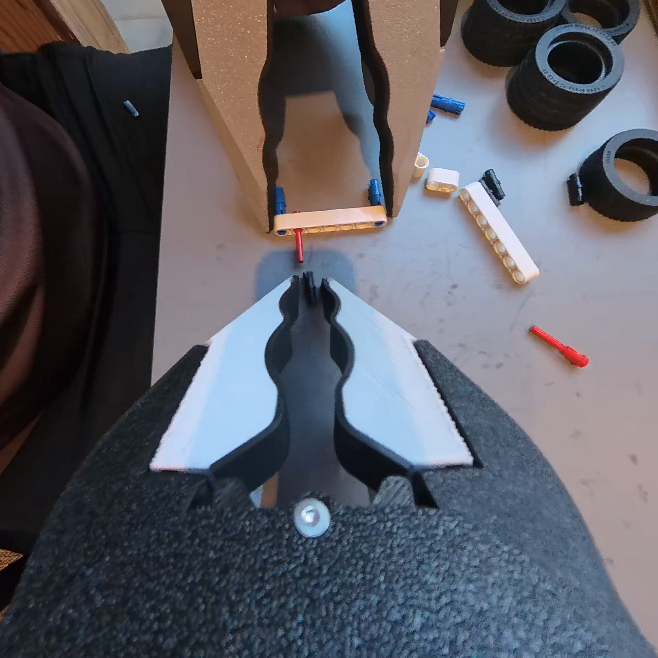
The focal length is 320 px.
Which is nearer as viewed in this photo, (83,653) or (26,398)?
(83,653)

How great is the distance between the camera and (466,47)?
0.177 m

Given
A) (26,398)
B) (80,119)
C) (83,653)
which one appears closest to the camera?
(83,653)

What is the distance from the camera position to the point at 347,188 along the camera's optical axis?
0.162 meters

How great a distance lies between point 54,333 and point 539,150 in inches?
12.20

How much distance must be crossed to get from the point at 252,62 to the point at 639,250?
0.639ft

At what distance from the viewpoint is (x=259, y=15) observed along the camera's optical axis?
0.326ft

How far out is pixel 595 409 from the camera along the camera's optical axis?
149 mm

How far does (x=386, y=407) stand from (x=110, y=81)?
1.251ft

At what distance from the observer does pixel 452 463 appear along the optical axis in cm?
6.7

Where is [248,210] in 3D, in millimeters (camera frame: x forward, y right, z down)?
(159, -42, -62)

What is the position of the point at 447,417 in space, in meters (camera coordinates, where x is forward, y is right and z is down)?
(0.076, 0.027, 0.020)

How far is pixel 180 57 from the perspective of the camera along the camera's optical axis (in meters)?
0.171

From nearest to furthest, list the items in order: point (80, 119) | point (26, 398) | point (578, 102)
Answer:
1. point (578, 102)
2. point (26, 398)
3. point (80, 119)

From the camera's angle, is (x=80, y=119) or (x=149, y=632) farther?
(x=80, y=119)

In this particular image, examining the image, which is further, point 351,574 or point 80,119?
point 80,119

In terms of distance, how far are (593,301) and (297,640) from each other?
181 mm

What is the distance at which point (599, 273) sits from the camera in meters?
0.159

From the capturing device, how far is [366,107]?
0.558ft

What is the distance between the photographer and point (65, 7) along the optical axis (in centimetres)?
52.4

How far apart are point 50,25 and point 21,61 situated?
43.1 cm

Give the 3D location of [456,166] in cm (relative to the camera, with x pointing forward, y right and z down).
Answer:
(16.6, 6.6, -8.6)

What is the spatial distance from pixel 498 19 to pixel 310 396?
208 mm
